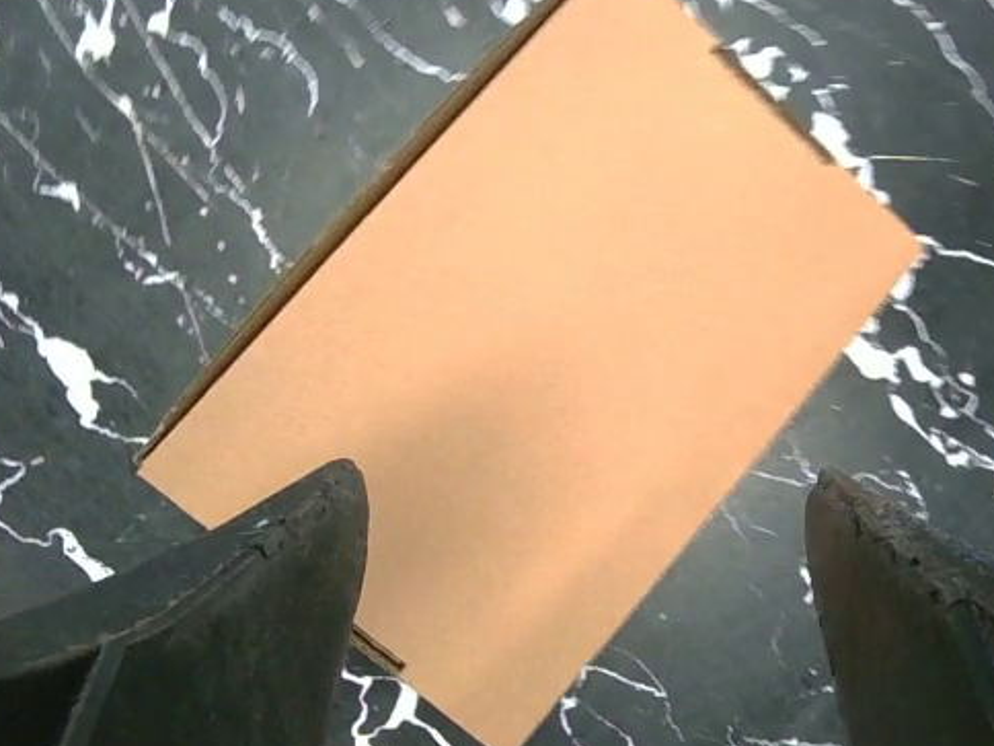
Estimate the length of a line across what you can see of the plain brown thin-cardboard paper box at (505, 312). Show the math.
Physical span ≈ 13.5 cm
Edge pixels: (363, 195), (725, 493)
Span in pixels = sqrt((725 - 363)^2 + (493 - 195)^2) = 469 px
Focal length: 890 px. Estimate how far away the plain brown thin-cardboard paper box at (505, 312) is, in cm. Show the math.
Depth = focal length * physical span / span in pixels = 890 * 13.5 / 469 = 25.6 cm
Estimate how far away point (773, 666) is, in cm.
30.3
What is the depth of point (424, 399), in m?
0.25
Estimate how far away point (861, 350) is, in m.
0.31
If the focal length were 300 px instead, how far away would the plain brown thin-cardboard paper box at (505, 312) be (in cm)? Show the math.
Depth = focal length * physical span / span in pixels = 300 * 13.5 / 469 = 8.6 cm
